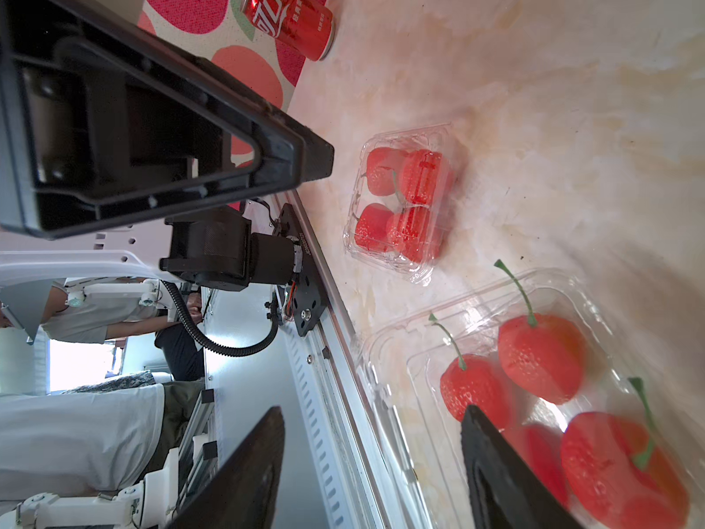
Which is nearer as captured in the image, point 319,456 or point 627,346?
point 627,346

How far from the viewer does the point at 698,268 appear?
0.117m

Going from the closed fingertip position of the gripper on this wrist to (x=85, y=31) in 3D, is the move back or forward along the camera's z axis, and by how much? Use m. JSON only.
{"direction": "back", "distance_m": 0.018}

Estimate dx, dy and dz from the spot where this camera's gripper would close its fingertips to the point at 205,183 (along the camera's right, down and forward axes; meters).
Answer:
(-0.053, -0.074, 0.002)

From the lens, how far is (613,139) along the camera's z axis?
146 millimetres

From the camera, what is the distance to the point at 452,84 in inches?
9.31

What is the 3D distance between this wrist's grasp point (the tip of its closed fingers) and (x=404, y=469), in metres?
0.170

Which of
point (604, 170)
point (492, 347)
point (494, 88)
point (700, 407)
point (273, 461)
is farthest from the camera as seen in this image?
point (494, 88)

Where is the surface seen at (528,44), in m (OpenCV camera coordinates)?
(0.117, -0.136, 0.188)

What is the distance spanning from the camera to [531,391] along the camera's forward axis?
144 millimetres

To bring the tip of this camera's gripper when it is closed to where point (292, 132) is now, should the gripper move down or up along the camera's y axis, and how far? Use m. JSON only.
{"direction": "up", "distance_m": 0.086}

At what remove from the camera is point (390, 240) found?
0.757 feet

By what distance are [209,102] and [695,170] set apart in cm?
19.5

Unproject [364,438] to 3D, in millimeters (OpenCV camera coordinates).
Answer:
(12, 147, 271)

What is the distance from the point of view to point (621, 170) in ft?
0.466

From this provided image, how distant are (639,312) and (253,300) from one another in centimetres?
54.0

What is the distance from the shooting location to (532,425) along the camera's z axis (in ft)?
0.525

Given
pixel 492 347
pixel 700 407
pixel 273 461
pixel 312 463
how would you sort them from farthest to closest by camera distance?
pixel 312 463 → pixel 492 347 → pixel 700 407 → pixel 273 461

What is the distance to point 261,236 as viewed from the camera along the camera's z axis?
0.366 meters

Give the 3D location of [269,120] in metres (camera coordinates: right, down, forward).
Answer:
(-0.024, -0.039, 0.088)

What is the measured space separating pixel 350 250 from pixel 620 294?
0.719 feet

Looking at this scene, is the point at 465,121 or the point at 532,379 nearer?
the point at 532,379

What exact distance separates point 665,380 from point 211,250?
0.338m

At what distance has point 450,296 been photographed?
0.701 ft

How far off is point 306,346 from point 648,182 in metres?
0.341

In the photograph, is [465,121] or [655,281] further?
[465,121]
